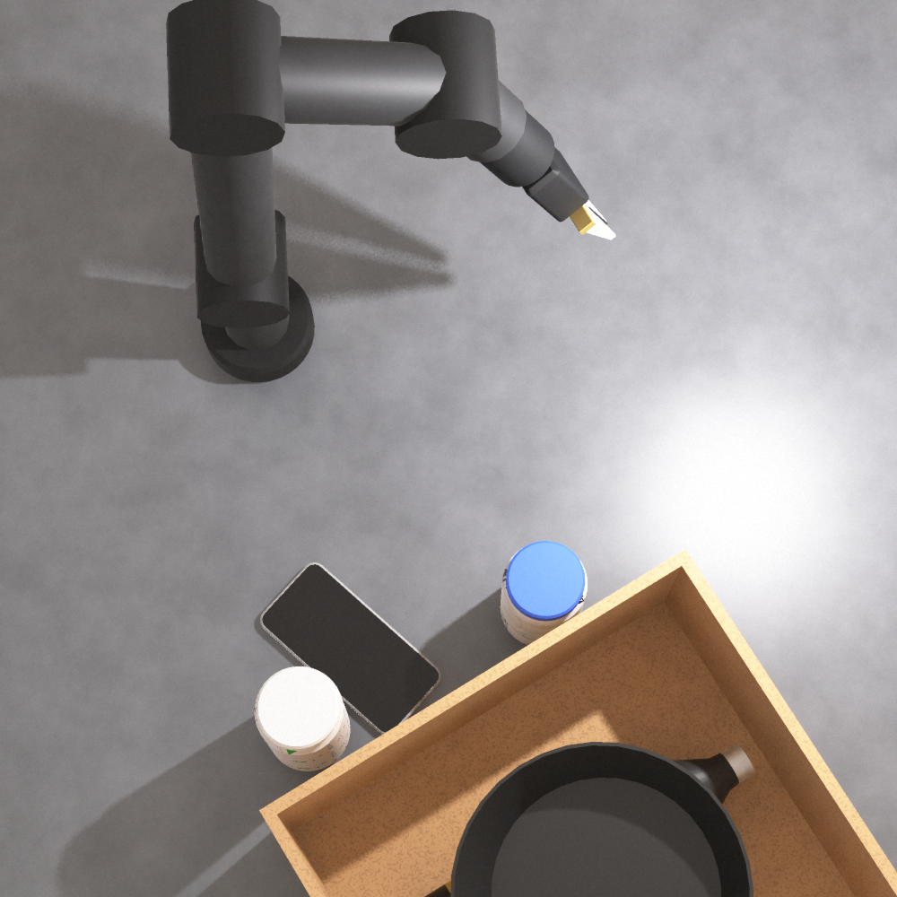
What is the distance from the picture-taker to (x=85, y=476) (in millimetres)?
2064

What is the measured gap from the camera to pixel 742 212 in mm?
2121

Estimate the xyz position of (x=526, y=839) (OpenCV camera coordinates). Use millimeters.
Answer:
(63, 318, 1883)

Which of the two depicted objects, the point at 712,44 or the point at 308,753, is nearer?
the point at 308,753

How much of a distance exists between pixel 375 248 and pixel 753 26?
415mm

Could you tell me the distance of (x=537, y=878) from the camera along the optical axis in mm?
1876

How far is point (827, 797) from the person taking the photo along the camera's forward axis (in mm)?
1844

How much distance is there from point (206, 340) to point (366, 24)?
1.142 feet

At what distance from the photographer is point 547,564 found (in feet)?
6.242

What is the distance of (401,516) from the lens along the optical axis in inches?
80.87

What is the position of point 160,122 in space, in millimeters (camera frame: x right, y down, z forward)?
(-267, -302, 2145)

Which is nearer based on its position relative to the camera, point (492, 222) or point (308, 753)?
point (308, 753)

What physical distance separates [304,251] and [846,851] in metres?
0.719

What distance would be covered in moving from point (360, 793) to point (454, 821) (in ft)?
0.277

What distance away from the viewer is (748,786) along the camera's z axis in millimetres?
1992

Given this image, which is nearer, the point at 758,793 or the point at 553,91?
the point at 758,793

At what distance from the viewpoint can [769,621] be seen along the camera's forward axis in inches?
79.90
